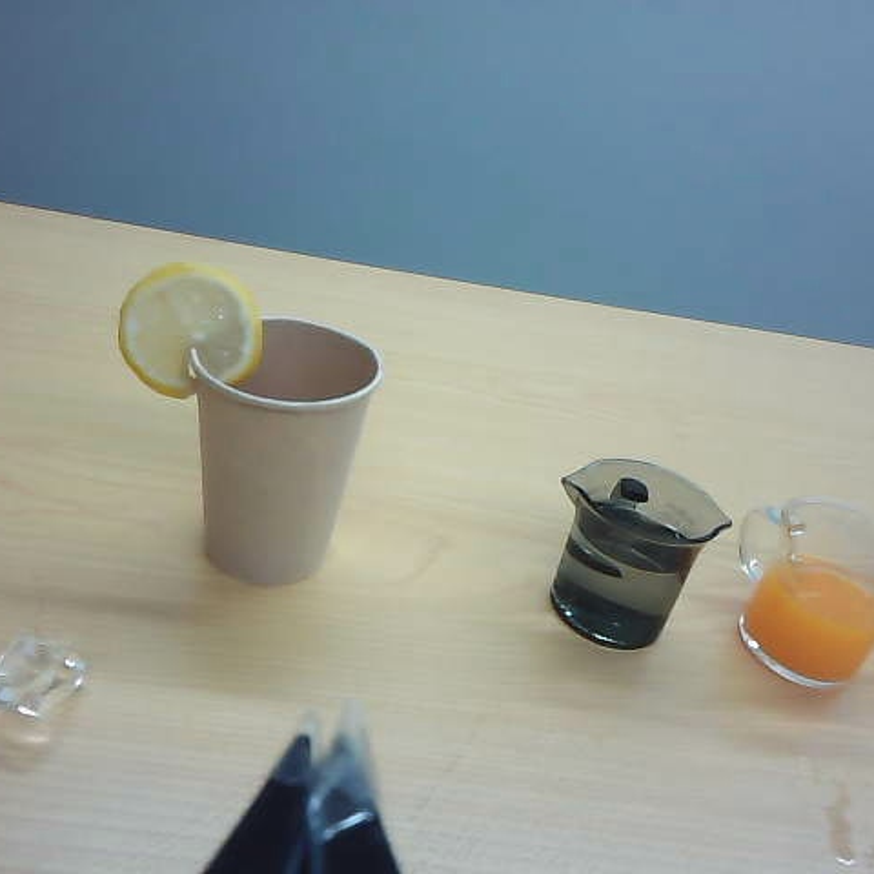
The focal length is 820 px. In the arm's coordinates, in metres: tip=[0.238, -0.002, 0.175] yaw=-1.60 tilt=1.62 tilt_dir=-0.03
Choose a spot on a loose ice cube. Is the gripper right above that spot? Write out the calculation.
Loose ice cube: pixel (26, 680)
Going straight down, the gripper lands: below the picture
Gap right in the picture ≈ -0.100 m
Gap up in the picture ≈ 0.147 m
Picture right, in the arm's axes = (cos(yaw), sin(yaw)) = (cos(-1.60), sin(-1.60)) = (-0.029, -1.000)
Picture up, in the arm's axes = (-sin(yaw), cos(yaw)) = (1.000, -0.029)
Move = gap right × picture right + gap up × picture up = -0.100 × (-0.029, -1.000) + 0.147 × (1.000, -0.029) = (0.150, 0.096) m
New position = tip + move = (0.238, -0.002) + (0.150, 0.096) = (0.388, 0.094) m
Length of the move = √(0.150² + 0.096²) = 0.178 m
Lined up (within 0.02 m)? 0.178 ≥ 0.02, so no
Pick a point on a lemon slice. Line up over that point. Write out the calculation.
Lemon slice: pixel (188, 326)
Going straight down, the gripper lands: below the picture
Gap right in the picture ≈ -0.067 m
Gap up in the picture ≈ 0.222 m
Picture right, in the arm's axes = (cos(yaw), sin(yaw)) = (cos(-1.60), sin(-1.60)) = (-0.029, -1.000)
Picture up, in the arm's axes = (-sin(yaw), cos(yaw)) = (1.000, -0.029)
Move = gap right × picture right + gap up × picture up = -0.067 × (-0.029, -1.000) + 0.222 × (1.000, -0.029) = (0.224, 0.061) m
New position = tip + move = (0.238, -0.002) + (0.224, 0.061) = (0.462, 0.059) m
Length of the move = √(0.224² + 0.061²) = 0.232 m
Already lined up (within 0.02 m)? 0.232 ≥ 0.02, so no
